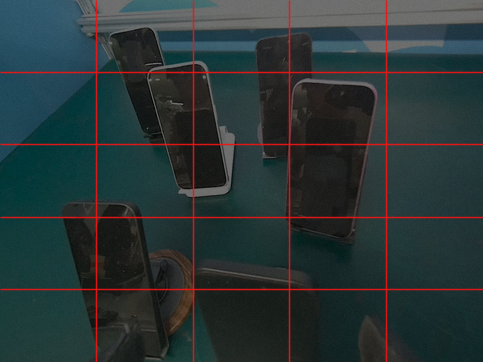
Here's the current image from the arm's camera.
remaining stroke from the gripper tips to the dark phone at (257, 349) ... 5 cm.
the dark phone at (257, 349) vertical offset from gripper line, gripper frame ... Down 9 cm.
